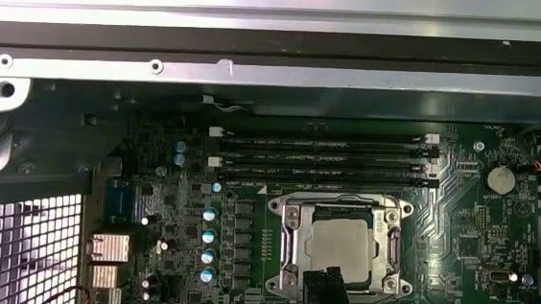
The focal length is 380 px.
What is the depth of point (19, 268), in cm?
27.3
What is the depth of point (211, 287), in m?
0.264
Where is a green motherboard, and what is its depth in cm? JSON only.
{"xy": [233, 203], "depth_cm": 26.8}
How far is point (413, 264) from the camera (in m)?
0.269
